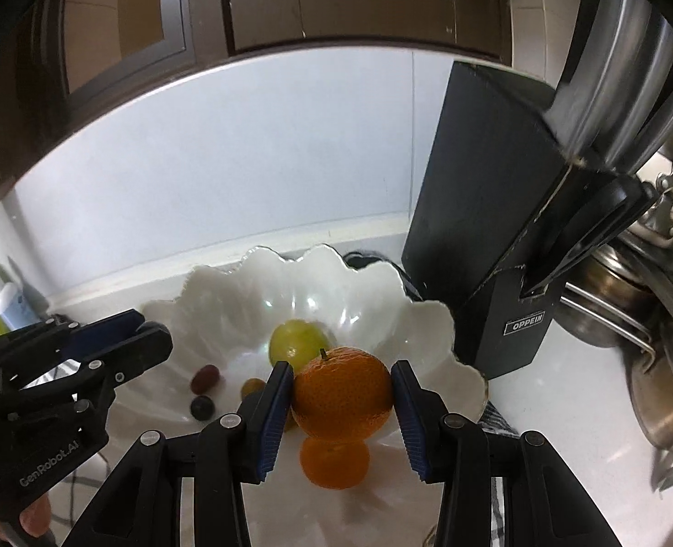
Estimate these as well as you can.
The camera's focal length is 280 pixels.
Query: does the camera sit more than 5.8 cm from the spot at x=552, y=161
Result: Yes
